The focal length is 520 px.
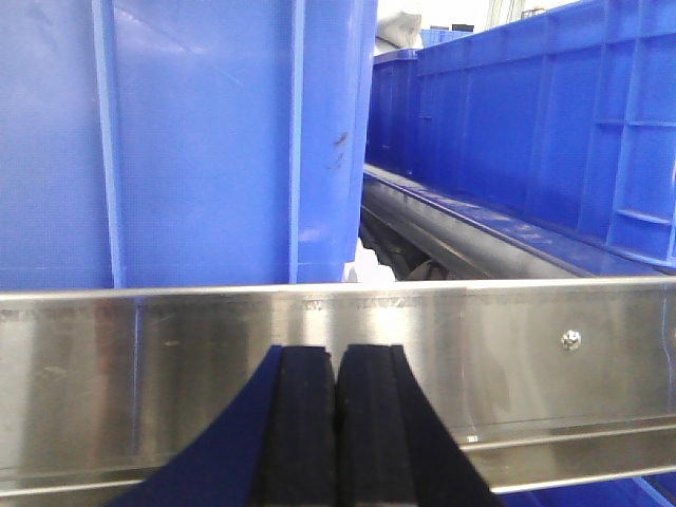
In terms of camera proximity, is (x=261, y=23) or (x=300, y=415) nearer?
(x=300, y=415)

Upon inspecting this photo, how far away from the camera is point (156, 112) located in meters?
0.203

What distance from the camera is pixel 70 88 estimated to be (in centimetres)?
19.3

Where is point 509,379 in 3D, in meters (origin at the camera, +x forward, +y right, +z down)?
(0.231, 0.081, 0.066)

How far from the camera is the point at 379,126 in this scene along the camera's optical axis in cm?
75.4

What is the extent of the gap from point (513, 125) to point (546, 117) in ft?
0.145

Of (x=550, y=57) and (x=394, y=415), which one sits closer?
(x=394, y=415)

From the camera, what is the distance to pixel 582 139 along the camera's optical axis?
13.84 inches

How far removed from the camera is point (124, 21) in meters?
0.189

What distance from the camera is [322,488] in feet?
0.237

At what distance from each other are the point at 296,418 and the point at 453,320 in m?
0.150

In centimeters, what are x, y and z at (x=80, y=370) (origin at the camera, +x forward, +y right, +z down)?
(19.7, -9.2, 5.2)

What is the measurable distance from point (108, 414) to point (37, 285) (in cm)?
6.1

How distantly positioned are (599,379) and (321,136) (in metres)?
0.168

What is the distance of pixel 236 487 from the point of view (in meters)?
0.068

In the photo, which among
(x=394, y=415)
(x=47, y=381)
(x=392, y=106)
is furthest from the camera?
(x=392, y=106)

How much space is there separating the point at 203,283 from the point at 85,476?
86 mm

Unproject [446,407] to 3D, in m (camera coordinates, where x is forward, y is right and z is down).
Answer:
(0.228, 0.052, 0.077)

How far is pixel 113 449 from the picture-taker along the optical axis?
20.2 cm

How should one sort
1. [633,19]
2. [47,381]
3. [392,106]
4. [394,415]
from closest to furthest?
[394,415], [47,381], [633,19], [392,106]

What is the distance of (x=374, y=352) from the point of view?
105 mm

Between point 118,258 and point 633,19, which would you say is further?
point 633,19

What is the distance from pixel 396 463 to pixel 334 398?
2.1 centimetres
